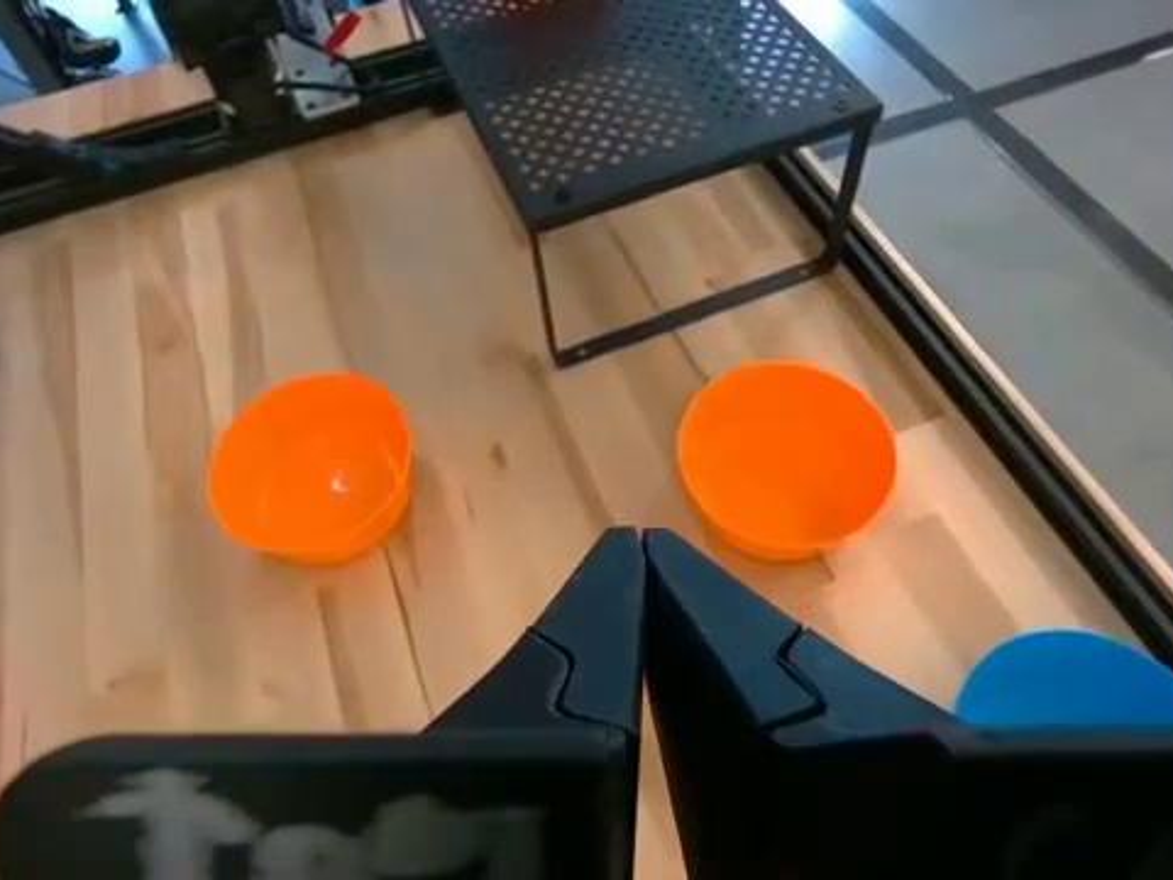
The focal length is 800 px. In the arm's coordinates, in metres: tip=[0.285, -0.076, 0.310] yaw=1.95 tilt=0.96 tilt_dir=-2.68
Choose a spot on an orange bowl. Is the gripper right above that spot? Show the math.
Orange bowl: at (788, 460)
Spot straight below the gripper: (681, 855)
Gap right in the image ≈ 0.078 m
Gap up in the image ≈ 0.211 m
Image right, in the arm's axes = (cos(yaw), sin(yaw)) = (cos(1.95), sin(1.95)) = (-0.370, 0.929)
Image up, in the arm's axes = (-sin(yaw), cos(yaw)) = (-0.929, -0.370)
Move = gap right × image right + gap up × image up = 0.078 × (-0.370, 0.929) + 0.211 × (-0.929, -0.370) = (-0.225, -0.006) m
Target = tip + move = (0.285, -0.076) + (-0.225, -0.006) = (0.060, -0.082) m
Distance to move = √((-0.225)² + (-0.006)²) = 0.225 m
Lined up (within 0.02 m)? 0.225 ≥ 0.02, so no
